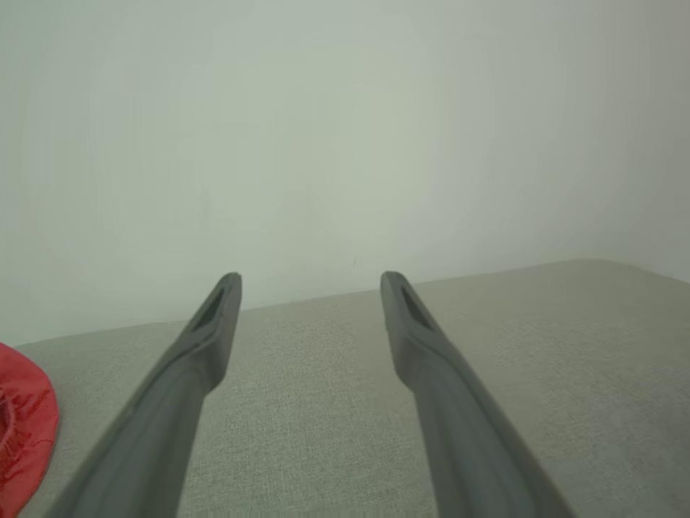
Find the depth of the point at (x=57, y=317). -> 58 centimeters
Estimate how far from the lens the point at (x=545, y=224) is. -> 81 centimeters
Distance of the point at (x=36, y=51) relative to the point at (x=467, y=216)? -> 80 centimeters
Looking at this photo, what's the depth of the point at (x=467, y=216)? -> 75 centimeters
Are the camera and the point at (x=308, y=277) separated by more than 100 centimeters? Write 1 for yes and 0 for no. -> 0
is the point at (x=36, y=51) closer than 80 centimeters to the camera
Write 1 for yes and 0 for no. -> 1
